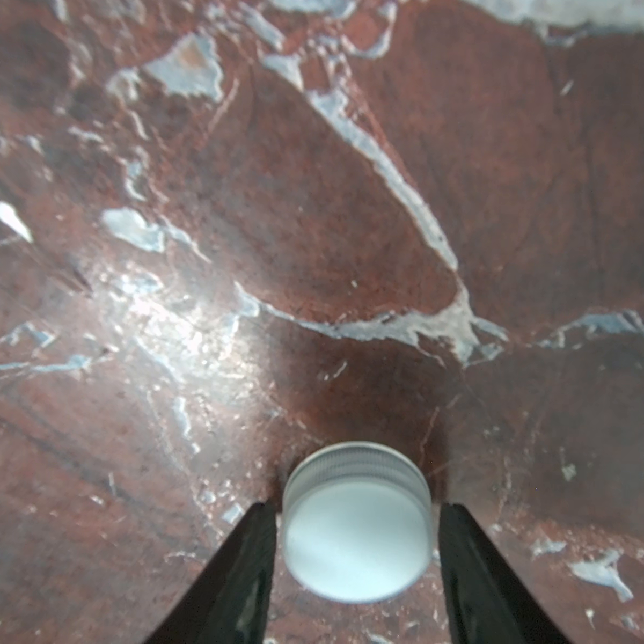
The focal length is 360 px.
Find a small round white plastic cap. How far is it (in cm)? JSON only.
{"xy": [358, 526], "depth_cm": 8.7}
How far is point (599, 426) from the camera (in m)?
0.094
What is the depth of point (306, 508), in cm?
8.6
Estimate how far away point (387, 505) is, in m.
0.086
